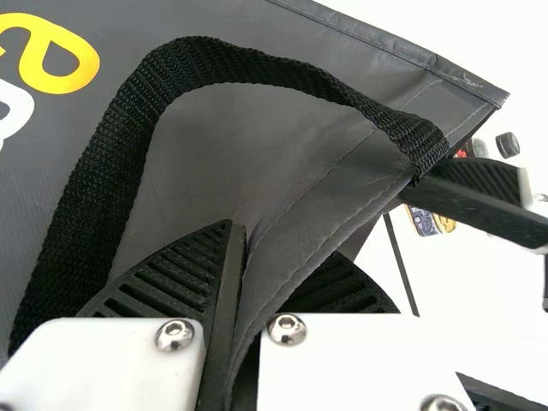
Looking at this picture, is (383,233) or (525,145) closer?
(383,233)

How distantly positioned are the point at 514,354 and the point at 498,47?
0.600 meters

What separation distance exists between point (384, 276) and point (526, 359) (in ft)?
1.404

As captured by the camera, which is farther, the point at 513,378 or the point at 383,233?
the point at 513,378

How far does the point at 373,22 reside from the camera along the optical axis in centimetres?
46.9

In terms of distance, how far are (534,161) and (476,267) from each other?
0.225 meters

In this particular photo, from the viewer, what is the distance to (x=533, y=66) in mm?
604

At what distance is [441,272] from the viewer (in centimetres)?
58.3

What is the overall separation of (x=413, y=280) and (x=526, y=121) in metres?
0.381

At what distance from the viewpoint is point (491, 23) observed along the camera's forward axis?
1.815 ft

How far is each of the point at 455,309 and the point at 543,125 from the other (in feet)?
1.205

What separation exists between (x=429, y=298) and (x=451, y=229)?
0.119 meters

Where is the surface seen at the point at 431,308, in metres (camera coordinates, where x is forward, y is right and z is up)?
(0.541, 0.258, -0.177)

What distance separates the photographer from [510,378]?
2.042 ft

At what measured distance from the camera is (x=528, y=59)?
0.610 meters

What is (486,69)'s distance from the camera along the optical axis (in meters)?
0.665

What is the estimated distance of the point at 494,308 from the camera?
658mm

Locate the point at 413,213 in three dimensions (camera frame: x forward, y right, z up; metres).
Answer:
(0.563, 0.235, -0.023)

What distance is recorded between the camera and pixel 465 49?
614 millimetres

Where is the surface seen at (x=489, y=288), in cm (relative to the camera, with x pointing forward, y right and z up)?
(66.7, 43.4, -17.9)
